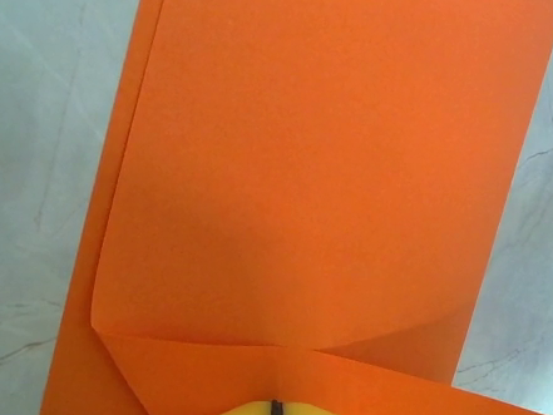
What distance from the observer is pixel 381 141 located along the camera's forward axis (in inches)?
3.91

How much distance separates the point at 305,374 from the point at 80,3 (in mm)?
73

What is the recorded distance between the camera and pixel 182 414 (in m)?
0.08

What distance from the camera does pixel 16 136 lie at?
0.06 m

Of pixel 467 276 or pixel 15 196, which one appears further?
pixel 467 276

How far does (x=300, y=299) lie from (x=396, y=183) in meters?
0.03

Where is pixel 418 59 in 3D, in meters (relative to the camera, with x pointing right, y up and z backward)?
(0.029, 0.030, -0.102)

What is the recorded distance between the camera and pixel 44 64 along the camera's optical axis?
0.06 meters

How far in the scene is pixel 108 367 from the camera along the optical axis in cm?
7.2

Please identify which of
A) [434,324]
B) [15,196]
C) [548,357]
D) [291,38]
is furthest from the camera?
[548,357]

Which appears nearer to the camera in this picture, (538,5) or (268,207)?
(268,207)

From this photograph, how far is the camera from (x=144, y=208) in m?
0.07

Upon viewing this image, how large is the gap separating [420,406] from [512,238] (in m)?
0.06

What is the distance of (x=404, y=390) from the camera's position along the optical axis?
10.7cm

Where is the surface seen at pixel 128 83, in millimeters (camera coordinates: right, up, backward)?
(-20, 17, -69)

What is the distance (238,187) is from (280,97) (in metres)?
0.02

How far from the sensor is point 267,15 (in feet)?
0.26

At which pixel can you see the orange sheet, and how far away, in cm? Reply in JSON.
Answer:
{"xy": [319, 154], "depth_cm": 9.0}
